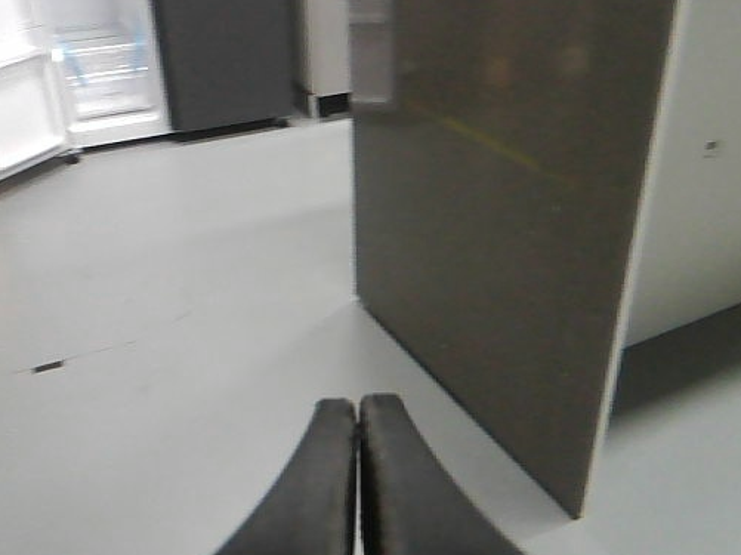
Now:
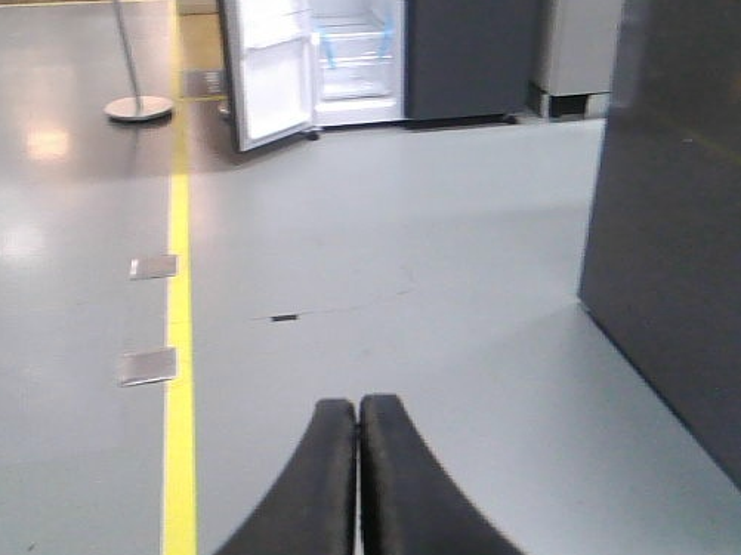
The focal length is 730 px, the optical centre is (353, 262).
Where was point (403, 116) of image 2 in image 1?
[170, 129]
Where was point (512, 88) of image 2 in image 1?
[277, 91]
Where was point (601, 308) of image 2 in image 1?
[376, 302]
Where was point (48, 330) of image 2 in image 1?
out of view
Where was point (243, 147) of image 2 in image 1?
out of view
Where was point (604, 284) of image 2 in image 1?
[376, 279]
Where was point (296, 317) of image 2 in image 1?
[62, 363]
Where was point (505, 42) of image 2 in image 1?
[262, 46]
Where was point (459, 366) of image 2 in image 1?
[244, 385]
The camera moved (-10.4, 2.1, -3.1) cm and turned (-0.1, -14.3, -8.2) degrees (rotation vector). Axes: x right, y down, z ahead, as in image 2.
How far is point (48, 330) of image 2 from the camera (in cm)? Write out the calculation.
Match in image 1: out of view, so can't triangulate
Depth ≈ 169.6 cm
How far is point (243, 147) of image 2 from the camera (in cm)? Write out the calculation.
Match in image 1: out of view, so can't triangulate
Depth ≈ 250.2 cm
